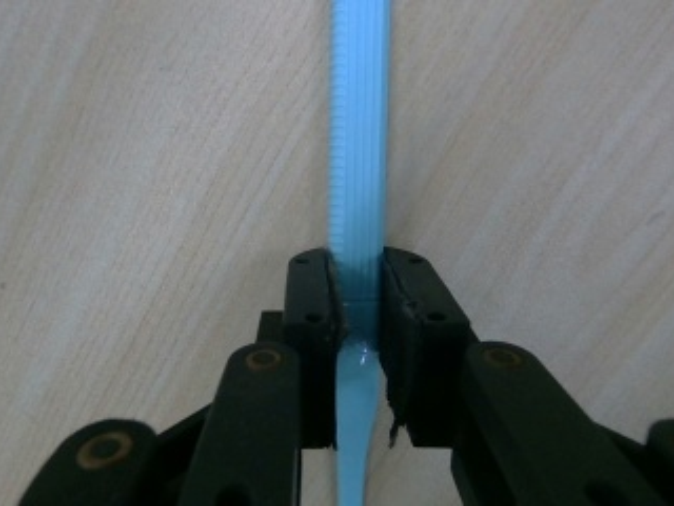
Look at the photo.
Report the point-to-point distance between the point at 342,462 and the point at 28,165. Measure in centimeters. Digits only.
9.9

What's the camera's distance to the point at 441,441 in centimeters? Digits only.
7.6

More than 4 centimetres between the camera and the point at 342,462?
yes

